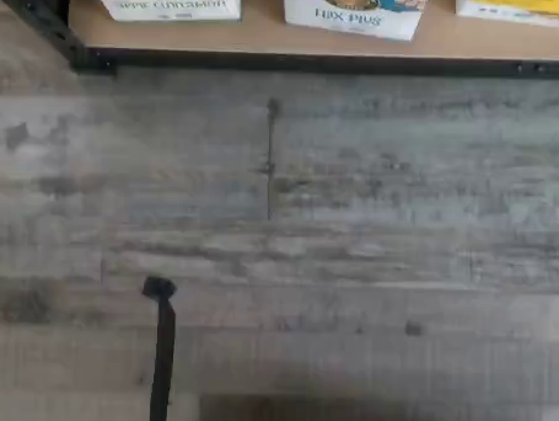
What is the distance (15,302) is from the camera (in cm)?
80.1

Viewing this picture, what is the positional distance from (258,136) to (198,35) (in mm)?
129

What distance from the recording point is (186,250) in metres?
0.79

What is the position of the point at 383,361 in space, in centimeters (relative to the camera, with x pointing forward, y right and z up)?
(77.4, 10.9, -15.6)

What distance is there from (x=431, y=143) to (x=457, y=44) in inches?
4.42

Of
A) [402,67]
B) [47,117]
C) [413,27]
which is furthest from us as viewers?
[47,117]

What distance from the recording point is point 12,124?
815 millimetres

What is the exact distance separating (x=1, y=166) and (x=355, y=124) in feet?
1.28

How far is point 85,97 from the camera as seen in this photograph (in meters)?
0.81

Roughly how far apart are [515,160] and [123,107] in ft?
1.40

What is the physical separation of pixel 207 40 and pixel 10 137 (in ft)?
0.83

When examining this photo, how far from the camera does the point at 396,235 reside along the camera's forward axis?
30.82 inches

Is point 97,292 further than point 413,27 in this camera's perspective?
Yes

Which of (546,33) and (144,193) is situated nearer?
(546,33)

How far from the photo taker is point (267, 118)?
2.627ft

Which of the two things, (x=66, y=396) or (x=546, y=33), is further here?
(x=66, y=396)

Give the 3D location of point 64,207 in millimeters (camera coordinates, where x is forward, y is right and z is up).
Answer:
(805, -234, 3)

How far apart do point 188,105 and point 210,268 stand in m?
0.18

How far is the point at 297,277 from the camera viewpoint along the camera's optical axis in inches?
30.90

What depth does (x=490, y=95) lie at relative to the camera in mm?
791

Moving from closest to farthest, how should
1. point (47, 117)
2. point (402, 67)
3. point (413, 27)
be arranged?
point (413, 27), point (402, 67), point (47, 117)

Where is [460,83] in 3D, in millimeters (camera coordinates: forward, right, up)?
(794, 194, 136)

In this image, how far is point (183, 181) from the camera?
2.624 ft
